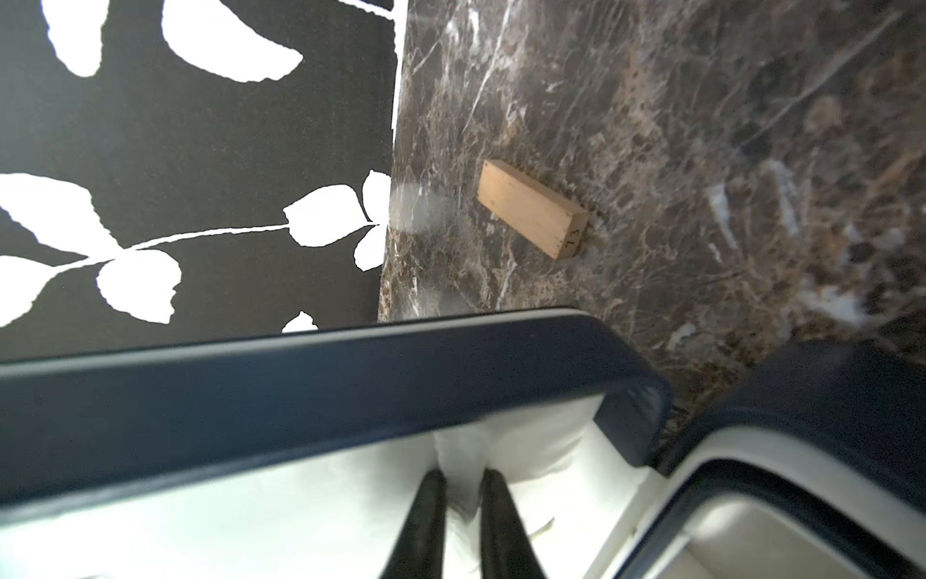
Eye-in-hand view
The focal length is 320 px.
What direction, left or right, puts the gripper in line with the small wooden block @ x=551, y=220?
right
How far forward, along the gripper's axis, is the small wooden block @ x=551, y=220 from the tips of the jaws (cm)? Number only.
10.2
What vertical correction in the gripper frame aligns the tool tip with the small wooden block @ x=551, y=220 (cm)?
up by 4.7
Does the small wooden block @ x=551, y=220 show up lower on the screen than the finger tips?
no
